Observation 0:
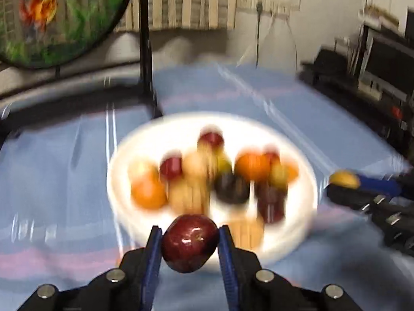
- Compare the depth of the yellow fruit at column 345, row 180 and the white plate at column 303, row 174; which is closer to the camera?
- the yellow fruit
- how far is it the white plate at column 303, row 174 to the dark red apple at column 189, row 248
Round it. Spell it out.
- twenty-four centimetres
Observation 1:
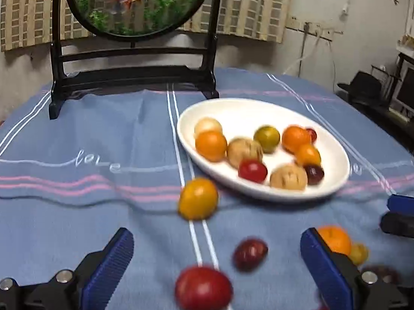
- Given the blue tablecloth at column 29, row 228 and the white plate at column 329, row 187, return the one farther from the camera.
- the white plate
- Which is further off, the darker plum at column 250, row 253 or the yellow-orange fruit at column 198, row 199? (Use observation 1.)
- the yellow-orange fruit
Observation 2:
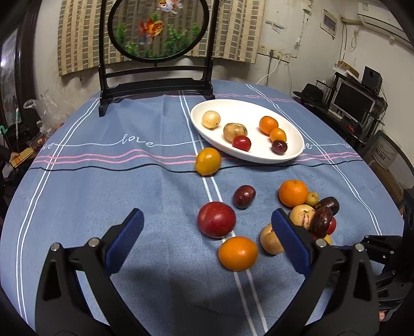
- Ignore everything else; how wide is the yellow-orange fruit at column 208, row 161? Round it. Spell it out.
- four centimetres
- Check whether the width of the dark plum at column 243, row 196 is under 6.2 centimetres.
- yes
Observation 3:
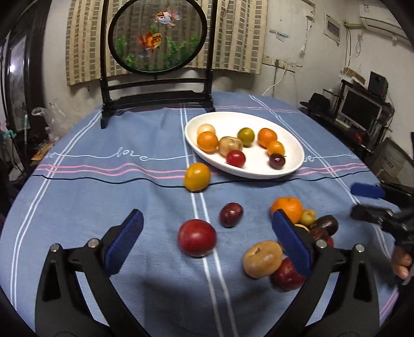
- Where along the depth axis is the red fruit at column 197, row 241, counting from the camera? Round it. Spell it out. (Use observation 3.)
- fourteen centimetres
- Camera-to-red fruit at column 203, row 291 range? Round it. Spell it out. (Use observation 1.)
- fourteen centimetres
